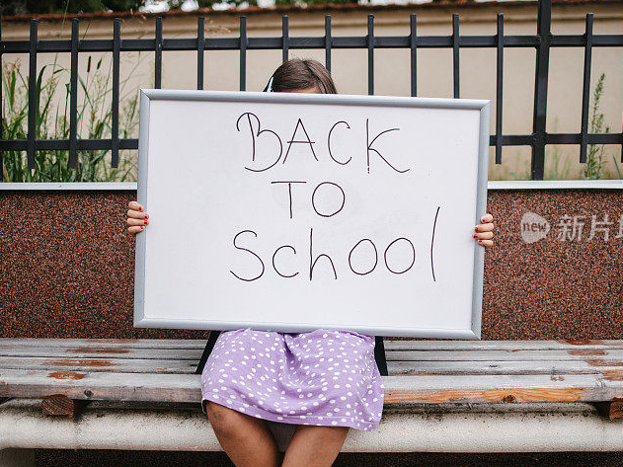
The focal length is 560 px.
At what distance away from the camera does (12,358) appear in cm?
199

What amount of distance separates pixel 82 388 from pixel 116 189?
3.32 ft

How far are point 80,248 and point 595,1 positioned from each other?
547 centimetres

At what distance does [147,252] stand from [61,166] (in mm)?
1144

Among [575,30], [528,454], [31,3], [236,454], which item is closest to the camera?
[236,454]

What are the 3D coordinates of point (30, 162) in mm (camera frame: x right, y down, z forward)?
(-1261, -320, 2594)

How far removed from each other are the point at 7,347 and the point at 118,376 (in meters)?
0.69

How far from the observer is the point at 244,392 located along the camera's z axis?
1.60 metres

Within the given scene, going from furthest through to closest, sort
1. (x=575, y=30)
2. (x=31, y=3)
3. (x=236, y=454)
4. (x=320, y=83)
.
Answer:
(x=31, y=3)
(x=575, y=30)
(x=320, y=83)
(x=236, y=454)

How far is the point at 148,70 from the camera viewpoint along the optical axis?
19.1ft

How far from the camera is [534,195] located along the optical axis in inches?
92.8

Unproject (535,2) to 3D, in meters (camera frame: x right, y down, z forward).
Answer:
(2.26, -2.33, 5.50)

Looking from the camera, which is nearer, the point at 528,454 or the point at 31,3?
the point at 528,454

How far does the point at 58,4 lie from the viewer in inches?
332

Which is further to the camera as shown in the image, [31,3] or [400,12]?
[31,3]

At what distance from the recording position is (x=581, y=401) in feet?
5.59

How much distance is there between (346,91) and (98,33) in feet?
9.08

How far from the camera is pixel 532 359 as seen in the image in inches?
76.5

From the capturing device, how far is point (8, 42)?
103 inches

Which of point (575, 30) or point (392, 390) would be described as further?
point (575, 30)

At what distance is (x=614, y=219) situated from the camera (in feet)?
7.68

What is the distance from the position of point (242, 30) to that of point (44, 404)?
1651mm

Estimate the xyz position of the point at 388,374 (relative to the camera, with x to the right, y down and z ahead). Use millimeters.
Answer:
(255, 466, 1842)
